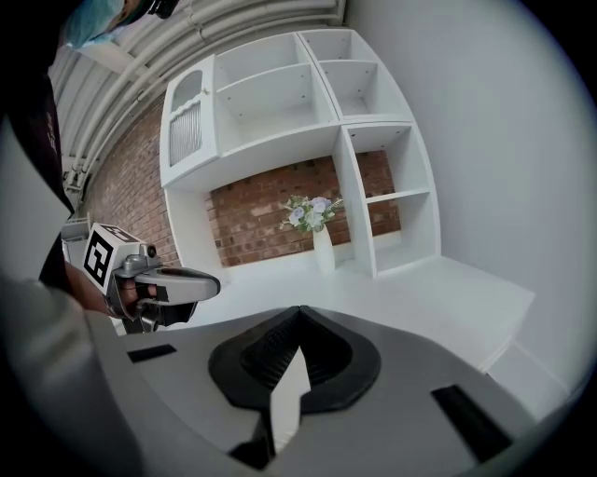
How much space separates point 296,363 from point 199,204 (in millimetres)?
785

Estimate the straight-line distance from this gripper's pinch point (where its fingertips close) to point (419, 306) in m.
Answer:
0.333

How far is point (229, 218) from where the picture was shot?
0.761 meters

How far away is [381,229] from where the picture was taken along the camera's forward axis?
712mm

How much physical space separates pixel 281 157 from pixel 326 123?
0.773 feet

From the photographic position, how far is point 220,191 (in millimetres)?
740

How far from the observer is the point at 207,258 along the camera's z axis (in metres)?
0.631

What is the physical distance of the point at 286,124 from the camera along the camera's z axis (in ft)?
1.961

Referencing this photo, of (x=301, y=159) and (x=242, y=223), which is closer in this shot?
(x=301, y=159)

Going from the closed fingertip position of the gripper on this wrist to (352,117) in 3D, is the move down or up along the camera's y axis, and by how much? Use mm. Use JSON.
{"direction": "up", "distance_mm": 445}

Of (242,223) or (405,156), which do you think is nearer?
(405,156)

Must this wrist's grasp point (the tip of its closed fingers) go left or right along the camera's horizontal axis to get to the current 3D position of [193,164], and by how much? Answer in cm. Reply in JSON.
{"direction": "left", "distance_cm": 36.9}

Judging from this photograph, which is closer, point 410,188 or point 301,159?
point 410,188

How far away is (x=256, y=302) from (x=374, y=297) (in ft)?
1.270

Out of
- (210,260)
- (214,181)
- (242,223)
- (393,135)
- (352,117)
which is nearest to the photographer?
(352,117)

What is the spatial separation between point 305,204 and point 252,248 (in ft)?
1.408

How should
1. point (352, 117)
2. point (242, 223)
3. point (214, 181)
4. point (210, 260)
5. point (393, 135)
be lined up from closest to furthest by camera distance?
point (352, 117)
point (393, 135)
point (214, 181)
point (210, 260)
point (242, 223)

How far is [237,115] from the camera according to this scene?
54.8 cm

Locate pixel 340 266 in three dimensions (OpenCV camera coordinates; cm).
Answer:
(18.0, 12.8, 59.6)

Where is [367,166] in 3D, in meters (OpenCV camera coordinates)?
(0.367, -0.387, 0.668)

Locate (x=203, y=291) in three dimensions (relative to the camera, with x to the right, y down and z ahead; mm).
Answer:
(-120, 67, 150)

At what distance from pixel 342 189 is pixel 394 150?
300mm

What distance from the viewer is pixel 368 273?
0.467 metres

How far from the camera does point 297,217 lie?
0.493m

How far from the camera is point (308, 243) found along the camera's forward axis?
75.0 cm

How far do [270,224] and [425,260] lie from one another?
2.394ft

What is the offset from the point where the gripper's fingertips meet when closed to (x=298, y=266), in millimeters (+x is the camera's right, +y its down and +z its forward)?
(-3, 91, 580)
